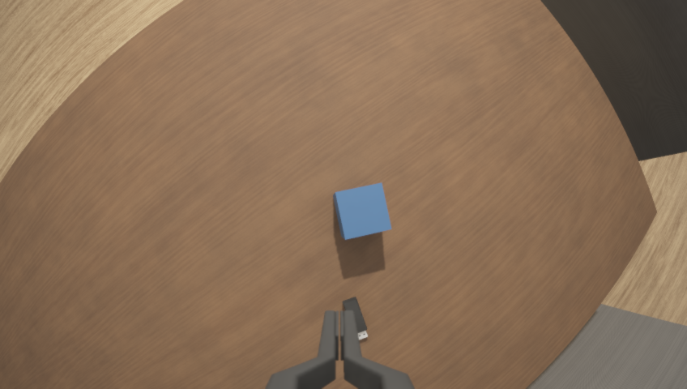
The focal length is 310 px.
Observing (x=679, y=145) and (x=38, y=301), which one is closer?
(x=38, y=301)

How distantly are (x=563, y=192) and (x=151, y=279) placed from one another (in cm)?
38.3

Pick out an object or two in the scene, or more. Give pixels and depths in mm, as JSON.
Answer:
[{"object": "cube", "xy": [361, 211], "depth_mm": 206}, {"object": "plug", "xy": [360, 318], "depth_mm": 224}]

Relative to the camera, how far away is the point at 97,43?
87.3 centimetres

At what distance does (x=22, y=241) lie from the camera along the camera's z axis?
20.6 cm

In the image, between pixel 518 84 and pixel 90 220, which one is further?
pixel 518 84

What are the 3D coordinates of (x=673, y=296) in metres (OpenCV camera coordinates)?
(1.952, 0.601, 1.039)

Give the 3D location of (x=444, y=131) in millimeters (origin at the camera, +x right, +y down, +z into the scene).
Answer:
(84, -52, 249)

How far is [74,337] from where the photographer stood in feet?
0.68

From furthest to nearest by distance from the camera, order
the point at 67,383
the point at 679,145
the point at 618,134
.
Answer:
the point at 679,145
the point at 618,134
the point at 67,383

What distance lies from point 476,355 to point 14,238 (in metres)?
0.49

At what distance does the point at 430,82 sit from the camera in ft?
0.82

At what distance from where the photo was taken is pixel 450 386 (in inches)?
9.22

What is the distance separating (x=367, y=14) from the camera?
25.1 cm

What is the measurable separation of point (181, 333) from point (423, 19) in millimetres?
349

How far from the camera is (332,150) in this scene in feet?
0.79

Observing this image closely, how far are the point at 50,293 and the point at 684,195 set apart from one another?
2.54 meters

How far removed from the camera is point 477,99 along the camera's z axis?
10.00 inches
